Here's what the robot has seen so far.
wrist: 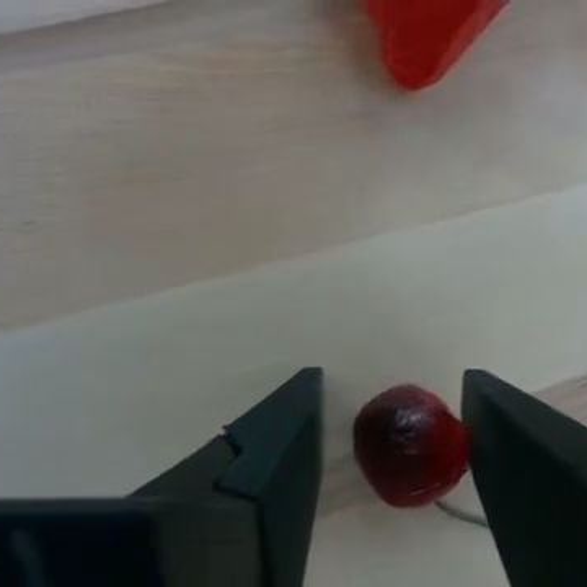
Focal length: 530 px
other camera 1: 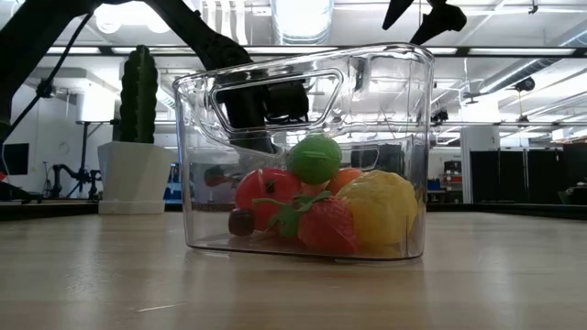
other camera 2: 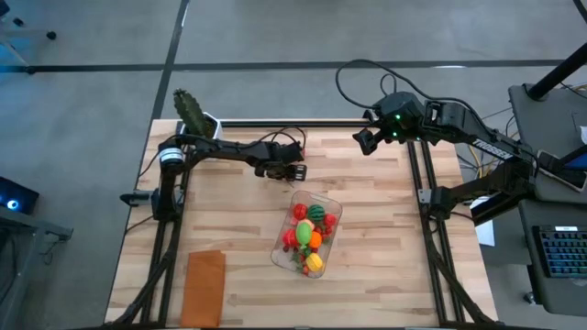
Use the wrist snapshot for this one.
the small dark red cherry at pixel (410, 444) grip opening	0.9 inches
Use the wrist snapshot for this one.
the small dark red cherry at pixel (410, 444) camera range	3.7 inches
